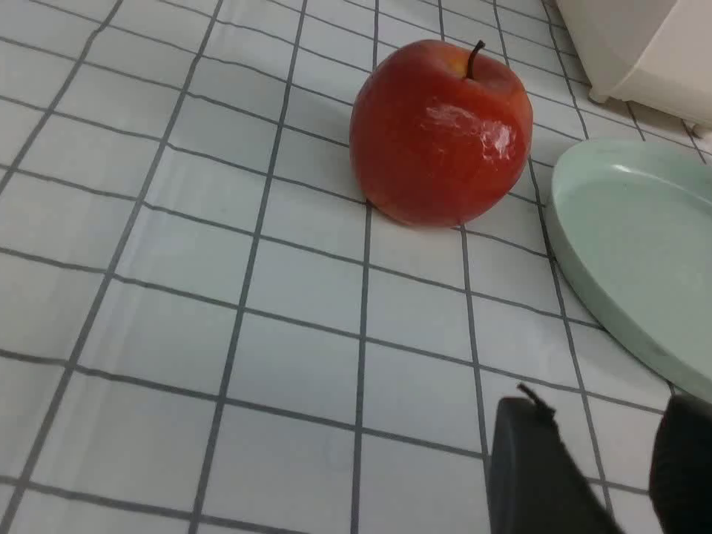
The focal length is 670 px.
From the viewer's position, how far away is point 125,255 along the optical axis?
24.0cm

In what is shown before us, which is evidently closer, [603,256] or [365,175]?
[365,175]

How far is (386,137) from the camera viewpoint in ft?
0.894

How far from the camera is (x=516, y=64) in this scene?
0.461m

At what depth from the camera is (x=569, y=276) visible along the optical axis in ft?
1.027

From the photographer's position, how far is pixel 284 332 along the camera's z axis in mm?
241

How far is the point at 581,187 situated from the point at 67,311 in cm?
27.2

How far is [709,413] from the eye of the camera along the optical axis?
0.347 feet

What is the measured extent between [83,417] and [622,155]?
12.83 inches

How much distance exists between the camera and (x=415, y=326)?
0.265 m

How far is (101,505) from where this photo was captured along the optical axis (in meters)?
0.180

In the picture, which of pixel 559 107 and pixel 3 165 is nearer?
pixel 3 165

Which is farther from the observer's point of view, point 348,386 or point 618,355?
point 618,355

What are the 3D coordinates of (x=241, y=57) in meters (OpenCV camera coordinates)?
(-0.060, -0.110, 0.353)

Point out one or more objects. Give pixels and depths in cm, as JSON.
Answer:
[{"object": "plate", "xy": [678, 274], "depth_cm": 34.9}, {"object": "toaster", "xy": [693, 53], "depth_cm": 41.0}, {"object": "apple", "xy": [441, 133], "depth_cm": 26.3}]

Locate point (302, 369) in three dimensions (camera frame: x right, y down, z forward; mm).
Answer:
(-18, 36, 232)

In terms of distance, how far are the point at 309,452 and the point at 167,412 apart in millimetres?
46

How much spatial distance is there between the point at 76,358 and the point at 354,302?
0.104 metres
